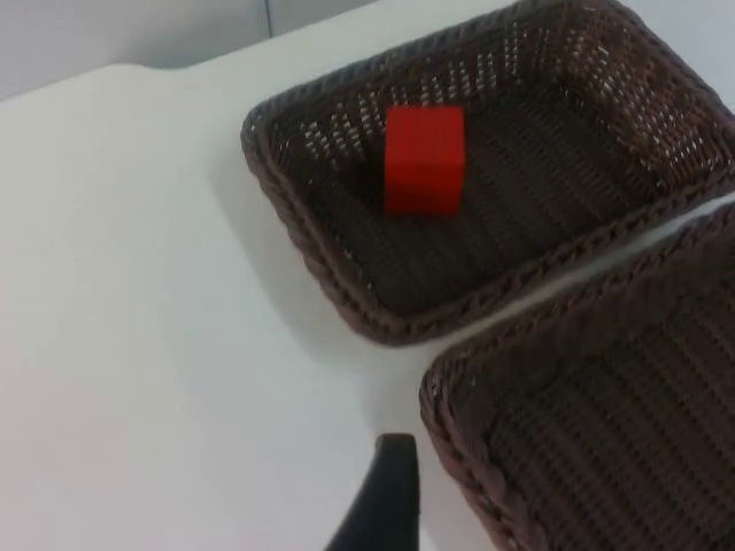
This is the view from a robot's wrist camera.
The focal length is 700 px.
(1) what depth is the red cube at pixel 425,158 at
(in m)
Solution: 0.428 m
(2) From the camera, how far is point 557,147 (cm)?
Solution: 50.4 cm
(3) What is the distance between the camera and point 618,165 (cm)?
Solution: 49.8 cm
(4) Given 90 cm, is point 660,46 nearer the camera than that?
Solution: yes
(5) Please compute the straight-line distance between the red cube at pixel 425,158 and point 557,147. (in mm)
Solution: 127 mm
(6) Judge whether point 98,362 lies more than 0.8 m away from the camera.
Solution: no
